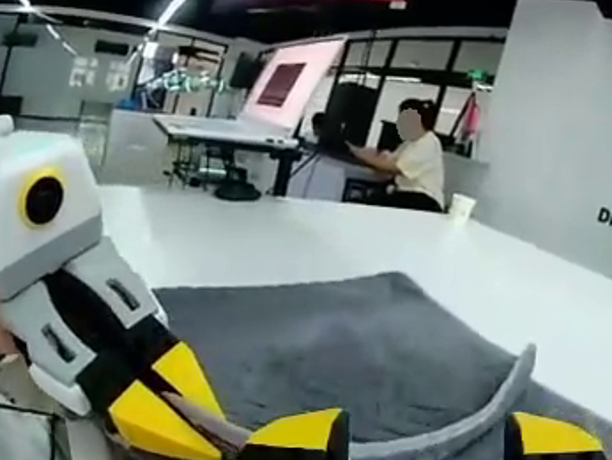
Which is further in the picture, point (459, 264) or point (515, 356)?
point (459, 264)

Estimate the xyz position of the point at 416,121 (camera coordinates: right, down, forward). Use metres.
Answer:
(0.677, -0.703, 2.238)

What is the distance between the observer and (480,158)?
268.8 cm

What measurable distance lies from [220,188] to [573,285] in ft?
2.469

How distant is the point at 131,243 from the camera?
0.410 metres

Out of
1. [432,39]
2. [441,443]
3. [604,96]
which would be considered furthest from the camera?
[432,39]

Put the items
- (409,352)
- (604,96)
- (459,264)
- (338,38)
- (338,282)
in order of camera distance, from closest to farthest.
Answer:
(409,352), (338,282), (459,264), (338,38), (604,96)

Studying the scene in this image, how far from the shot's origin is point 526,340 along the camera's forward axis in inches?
13.83

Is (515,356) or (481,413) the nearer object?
(481,413)

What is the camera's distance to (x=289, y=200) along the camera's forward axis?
821 mm

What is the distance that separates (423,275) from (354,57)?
201.15 inches

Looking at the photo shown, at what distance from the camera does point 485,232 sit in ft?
3.264

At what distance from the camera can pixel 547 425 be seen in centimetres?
7.3

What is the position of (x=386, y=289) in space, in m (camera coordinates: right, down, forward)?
(0.088, 0.066, 0.401)

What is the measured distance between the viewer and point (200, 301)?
315mm

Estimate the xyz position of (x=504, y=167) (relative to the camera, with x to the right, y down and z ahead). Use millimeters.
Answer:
(1503, -505, 2547)

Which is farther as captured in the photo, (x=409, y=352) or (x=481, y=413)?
(x=409, y=352)

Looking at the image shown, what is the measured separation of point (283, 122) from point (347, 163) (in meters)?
1.651

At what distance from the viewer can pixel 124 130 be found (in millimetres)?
3373

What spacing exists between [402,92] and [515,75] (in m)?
1.857

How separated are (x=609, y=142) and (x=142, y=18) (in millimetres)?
6470

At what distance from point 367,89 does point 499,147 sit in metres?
1.168

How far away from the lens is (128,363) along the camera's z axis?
144mm
